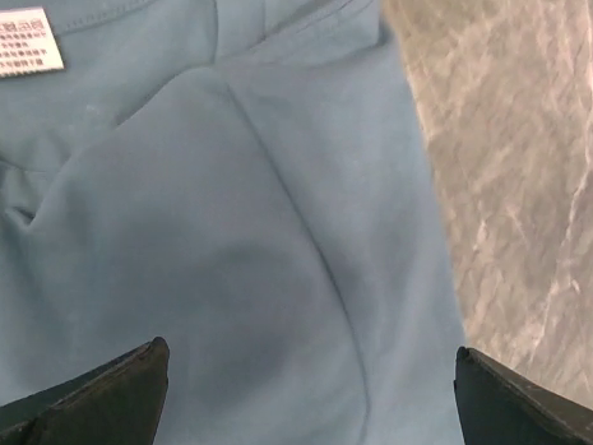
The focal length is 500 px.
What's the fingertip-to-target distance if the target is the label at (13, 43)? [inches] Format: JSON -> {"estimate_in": 5.7}
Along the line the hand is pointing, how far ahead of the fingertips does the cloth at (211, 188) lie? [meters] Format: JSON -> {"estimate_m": 0.077}
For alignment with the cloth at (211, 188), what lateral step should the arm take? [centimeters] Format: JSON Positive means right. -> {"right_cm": -4.2}
